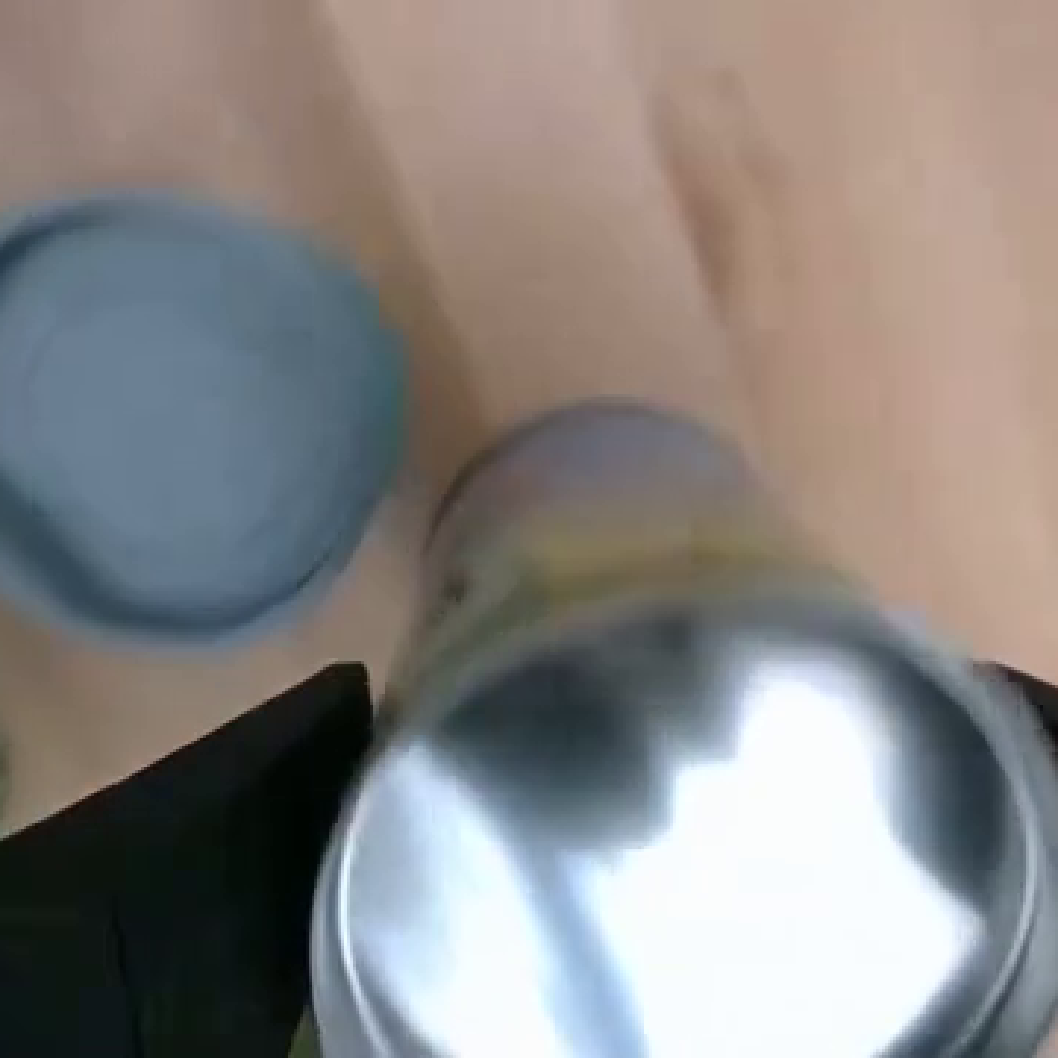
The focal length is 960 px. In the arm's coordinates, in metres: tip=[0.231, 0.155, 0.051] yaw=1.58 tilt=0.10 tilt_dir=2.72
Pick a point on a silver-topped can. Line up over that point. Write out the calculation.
Silver-topped can: pixel (683, 809)
Spot straight below the gripper: (680, 697)
Offset right in the picture ~ -0.003 m
Offset up in the picture ~ 0.003 m
Picture right, in the arm's axes = (cos(yaw), sin(yaw)) = (cos(1.58), sin(1.58)) = (-0.009, 1.000)
Picture up, in the arm's axes = (-sin(yaw), cos(yaw)) = (-1.000, -0.009)
Move = offset right * picture right + offset up * picture up = -0.003 * (-0.009, 1.000) + 0.003 * (-1.000, -0.009) = (-0.003, -0.003) m
New position = tip + move = (0.231, 0.155) + (-0.003, -0.003) = (0.228, 0.152) m
Distance to move = sqrt((-0.003)**2 + (-0.003)**2) = 0.004 m
Lined up to begin with (within 0.02 m)? 0.004 < 0.02, so yes
